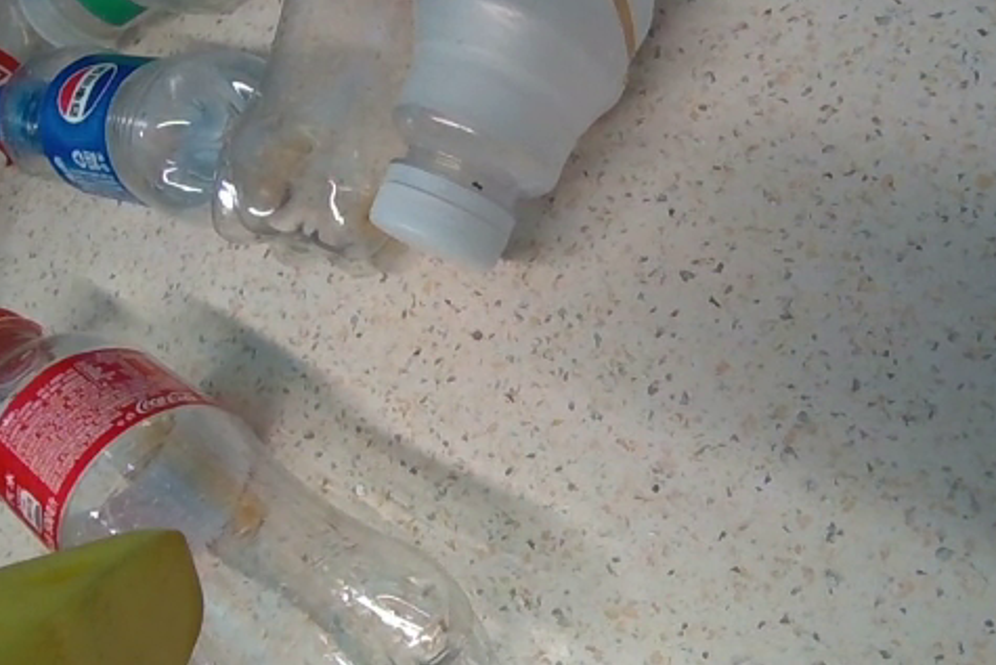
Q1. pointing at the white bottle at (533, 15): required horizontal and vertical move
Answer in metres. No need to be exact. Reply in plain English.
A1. I'd say 0.02 metres left and 0.04 metres up.

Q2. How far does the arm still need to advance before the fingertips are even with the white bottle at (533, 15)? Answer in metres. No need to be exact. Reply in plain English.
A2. Roughly 0.16 metres ahead of the tips.

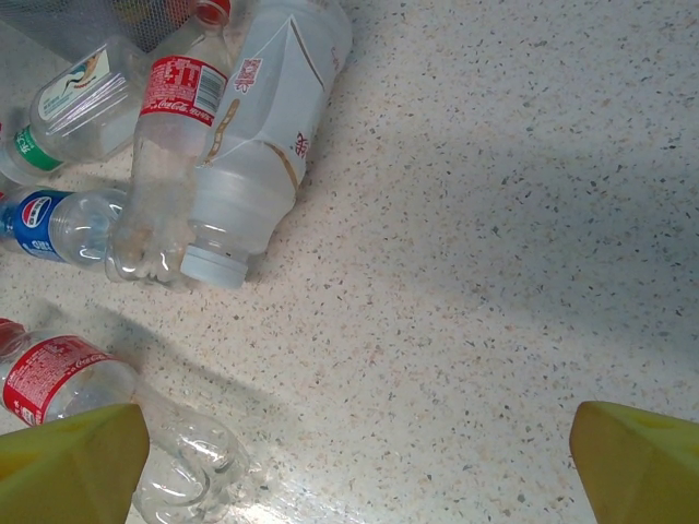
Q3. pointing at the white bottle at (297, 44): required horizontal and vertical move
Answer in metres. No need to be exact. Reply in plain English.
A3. I'd say 0.04 metres left and 0.08 metres up.

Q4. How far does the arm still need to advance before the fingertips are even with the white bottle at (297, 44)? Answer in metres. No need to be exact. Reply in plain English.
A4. Roughly 0.23 metres ahead of the tips.

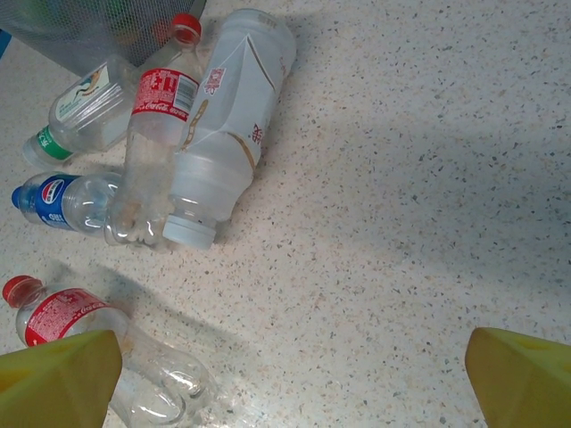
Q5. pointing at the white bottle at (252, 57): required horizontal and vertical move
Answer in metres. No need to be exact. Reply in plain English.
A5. I'd say 0.03 metres left and 0.06 metres up.

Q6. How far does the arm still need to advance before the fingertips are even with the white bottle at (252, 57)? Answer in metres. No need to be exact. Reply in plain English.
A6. Roughly 0.24 metres ahead of the tips.

